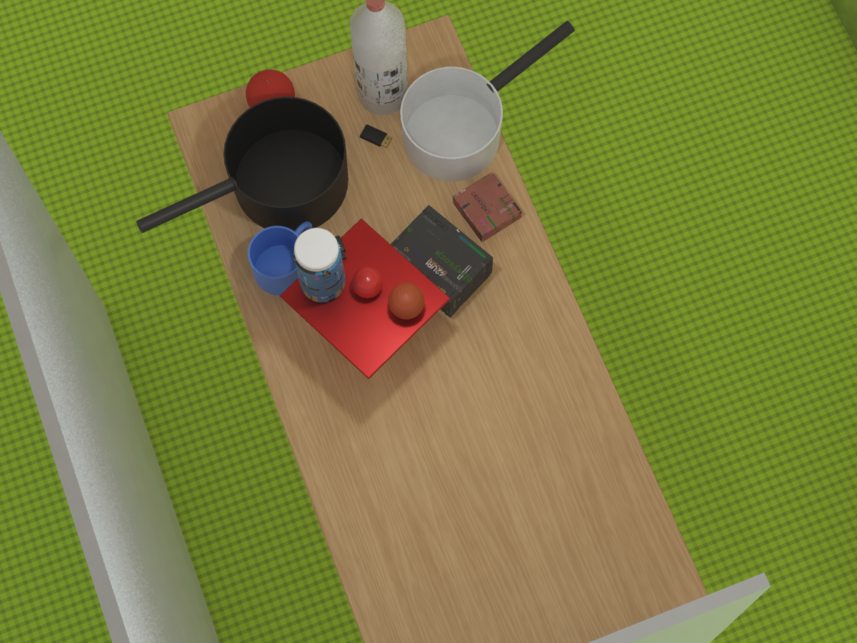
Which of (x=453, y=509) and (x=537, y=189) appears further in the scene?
(x=537, y=189)

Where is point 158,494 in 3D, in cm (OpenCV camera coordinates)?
(-51.7, 33.0, 306.5)

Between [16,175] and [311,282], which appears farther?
[16,175]

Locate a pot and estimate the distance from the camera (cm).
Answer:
(277, 167), 272.4 cm

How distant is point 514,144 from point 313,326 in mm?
1193

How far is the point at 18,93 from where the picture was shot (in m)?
3.616

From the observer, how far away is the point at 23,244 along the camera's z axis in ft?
7.796

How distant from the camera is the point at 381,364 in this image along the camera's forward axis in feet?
8.123

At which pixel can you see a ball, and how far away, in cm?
[406,301], 245.1 cm

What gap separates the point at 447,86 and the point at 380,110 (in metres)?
0.122

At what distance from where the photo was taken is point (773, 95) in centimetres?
359.3

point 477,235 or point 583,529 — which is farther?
point 477,235

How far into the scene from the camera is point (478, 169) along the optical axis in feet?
8.861

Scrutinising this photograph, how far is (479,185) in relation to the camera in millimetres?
2681

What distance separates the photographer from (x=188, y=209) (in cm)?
257.0

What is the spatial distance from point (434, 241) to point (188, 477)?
987mm

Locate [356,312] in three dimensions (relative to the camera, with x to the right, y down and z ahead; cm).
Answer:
(-11.2, -1.4, 250.5)

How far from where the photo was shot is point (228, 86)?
3616 mm

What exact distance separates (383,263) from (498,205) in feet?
0.829
